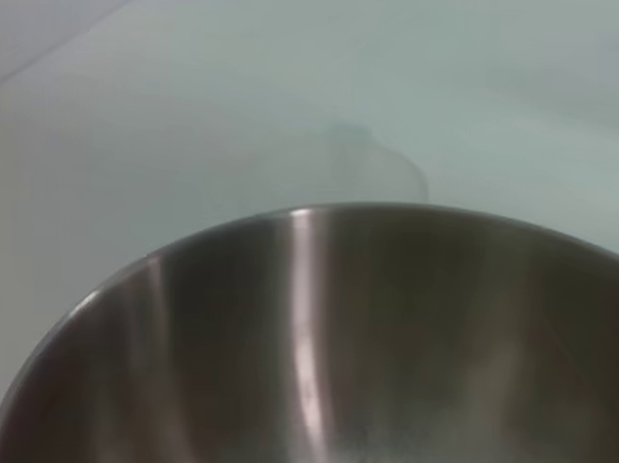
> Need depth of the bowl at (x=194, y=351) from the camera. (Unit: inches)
13.6 in
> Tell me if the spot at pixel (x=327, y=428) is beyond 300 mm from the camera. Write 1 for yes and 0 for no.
1
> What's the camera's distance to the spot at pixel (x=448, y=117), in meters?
0.597 m
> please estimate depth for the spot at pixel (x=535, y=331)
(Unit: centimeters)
36.5 cm
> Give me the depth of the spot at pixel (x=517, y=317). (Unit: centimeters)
36.7 cm
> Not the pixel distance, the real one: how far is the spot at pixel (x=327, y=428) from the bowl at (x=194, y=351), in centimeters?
6.1 cm
